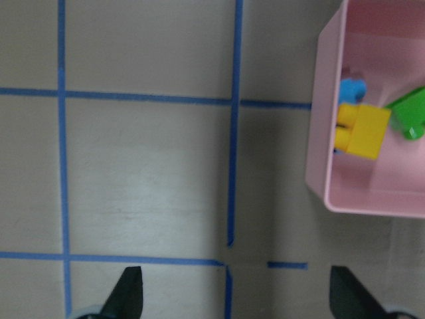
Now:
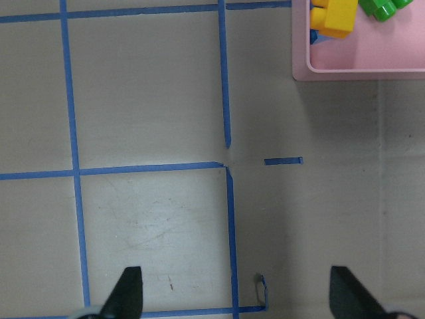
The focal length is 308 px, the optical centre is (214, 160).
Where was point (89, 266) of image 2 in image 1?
out of view
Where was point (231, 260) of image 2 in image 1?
out of view
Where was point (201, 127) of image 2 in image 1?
[203, 223]
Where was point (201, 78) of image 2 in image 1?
[208, 173]
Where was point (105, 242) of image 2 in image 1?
out of view
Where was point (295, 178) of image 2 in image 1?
[296, 283]
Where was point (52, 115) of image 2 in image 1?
[44, 197]
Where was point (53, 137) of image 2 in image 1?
[44, 219]
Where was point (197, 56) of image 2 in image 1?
[205, 149]
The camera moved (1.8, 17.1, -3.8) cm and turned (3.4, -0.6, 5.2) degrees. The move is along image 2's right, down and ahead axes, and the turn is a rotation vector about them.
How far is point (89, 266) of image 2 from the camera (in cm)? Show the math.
Match in image 1: out of view, so can't triangulate
Estimated depth ~ 49.6 cm
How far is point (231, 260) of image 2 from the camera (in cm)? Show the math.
Match in image 1: out of view, so can't triangulate
Estimated depth ~ 49.6 cm
